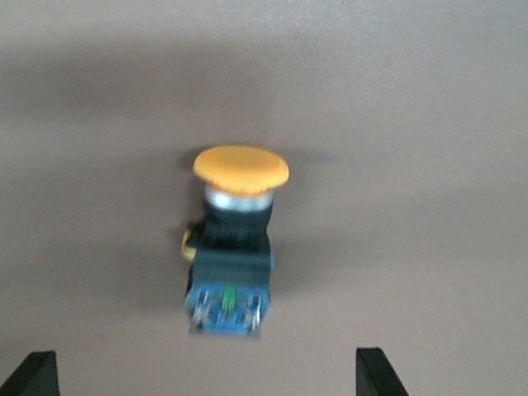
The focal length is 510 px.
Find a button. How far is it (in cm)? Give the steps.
Position in the image: (235, 245)
Opposite edges: (216, 333), (244, 146)
Span in the image = √((244 − 216)² + (333 − 146)²) = 189 px
Real span ≈ 8.3 cm
Depth = focal length × real span ÷ span in the image = 510 × 8.3 ÷ 189 = 22.4 cm
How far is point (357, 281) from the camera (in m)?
0.251
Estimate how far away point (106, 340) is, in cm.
25.5
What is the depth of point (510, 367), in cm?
27.1
